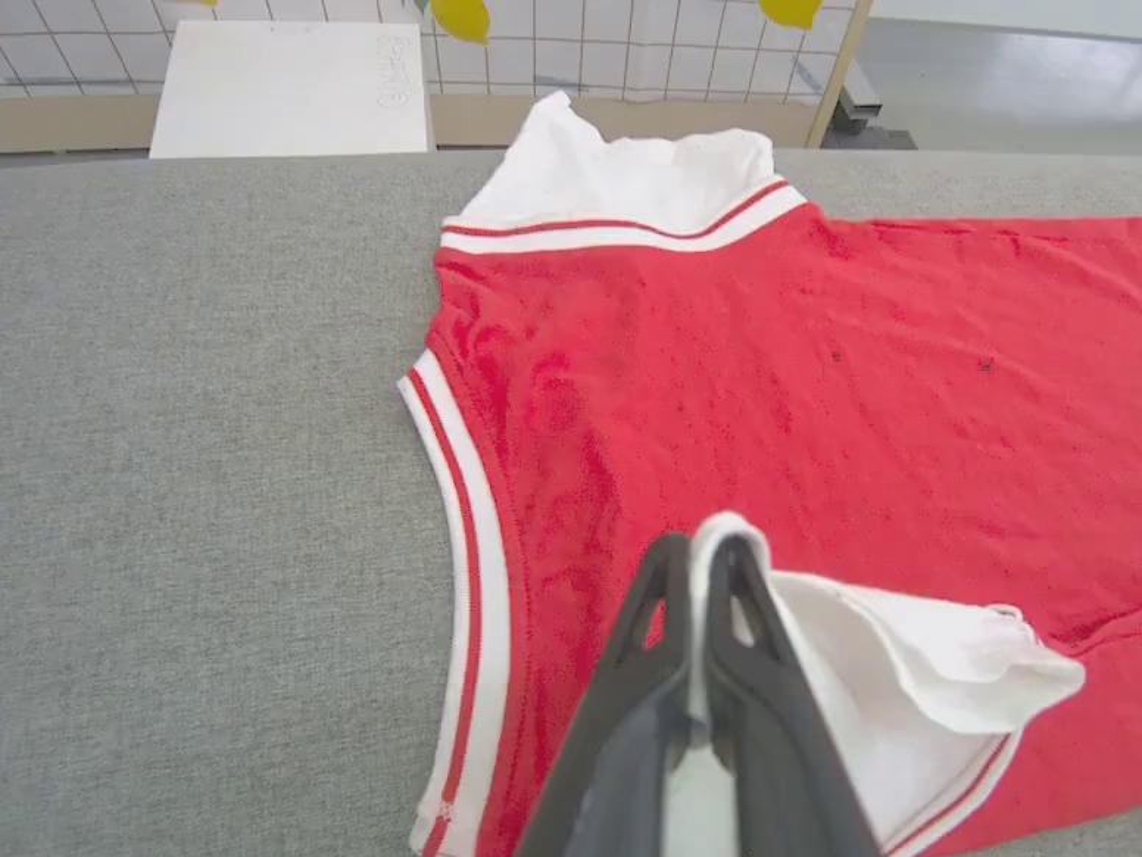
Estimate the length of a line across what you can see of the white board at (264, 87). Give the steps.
True size ≈ 22.3 cm
Edge pixels: (164, 90), (424, 84)
Size in pixels = √((424 − 164)² + (90 − 84)²) = 260 px
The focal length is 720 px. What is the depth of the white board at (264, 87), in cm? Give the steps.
Depth = focal length × true size ÷ size in pixels = 720 × 22.3 ÷ 260 = 61.8 cm
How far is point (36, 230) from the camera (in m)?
0.263
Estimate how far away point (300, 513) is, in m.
0.219
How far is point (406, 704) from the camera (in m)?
0.199
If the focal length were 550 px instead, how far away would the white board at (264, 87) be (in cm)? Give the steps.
Depth = focal length × true size ÷ size in pixels = 550 × 22.3 ÷ 260 = 47.2 cm
